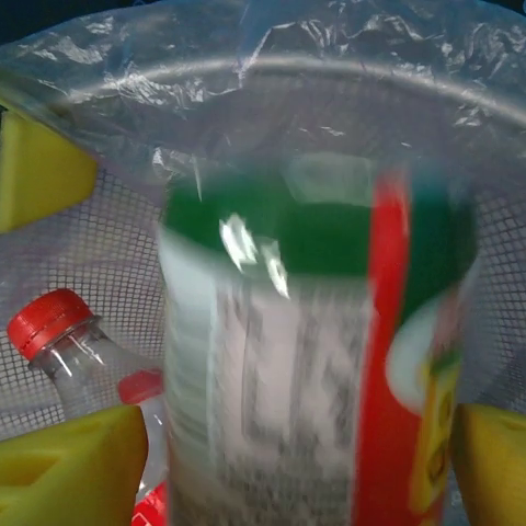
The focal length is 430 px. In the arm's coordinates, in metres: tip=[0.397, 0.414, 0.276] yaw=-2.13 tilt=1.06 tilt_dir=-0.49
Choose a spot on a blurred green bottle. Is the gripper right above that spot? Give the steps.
Blurred green bottle: pixel (311, 230)
Where the gripper would land: (297, 426)
Error right in the image ≈ 0.008 m
Error up in the image ≈ 0.020 m
Image right, in the arm's axes = (cos(yaw), sin(yaw)) = (cos(-2.13), sin(-2.13)) = (-0.531, -0.848)
Image up, in the arm's axes = (-sin(yaw), cos(yaw)) = (0.848, -0.531)
Move = error right × image right + error up × image up = 0.008 × (-0.531, -0.848) + 0.020 × (0.848, -0.531) = (0.013, -0.017) m
New position = tip + move = (0.397, 0.414) + (0.013, -0.017) = (0.410, 0.397) m
Distance to move = √(0.013² + (-0.017)²) = 0.021 m
Lined up (within 0.02 m)? 0.021 ≥ 0.02, so no
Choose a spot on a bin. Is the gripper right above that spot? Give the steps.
Bin: pixel (377, 71)
Where the gripper would land: (297, 426)
Error right in the image ≈ 0.025 m
Error up in the image ≈ 0.075 m
Image right, in the arm's axes = (cos(yaw), sin(yaw)) = (cos(-2.13), sin(-2.13)) = (-0.531, -0.848)
Image up, in the arm's axes = (-sin(yaw), cos(yaw)) = (0.848, -0.531)
Move = error right × image right + error up × image up = 0.025 × (-0.531, -0.848) + 0.075 × (0.848, -0.531) = (0.050, -0.061) m
New position = tip + move = (0.397, 0.414) + (0.050, -0.061) = (0.447, 0.353) m
Distance to move = √(0.050² + (-0.061)²) = 0.079 m
Lined up (within 0.02 m)? 0.079 ≥ 0.02, so no
